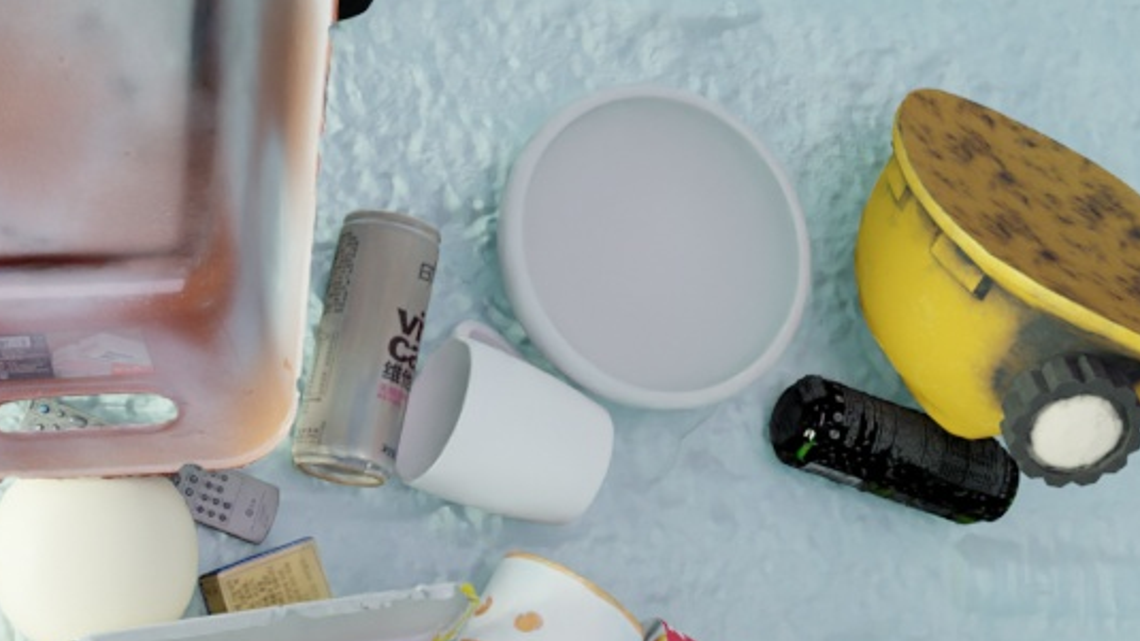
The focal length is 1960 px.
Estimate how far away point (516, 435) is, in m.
0.974
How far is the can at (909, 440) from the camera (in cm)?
108.4
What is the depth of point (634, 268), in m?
1.019
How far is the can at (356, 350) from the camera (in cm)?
100.2
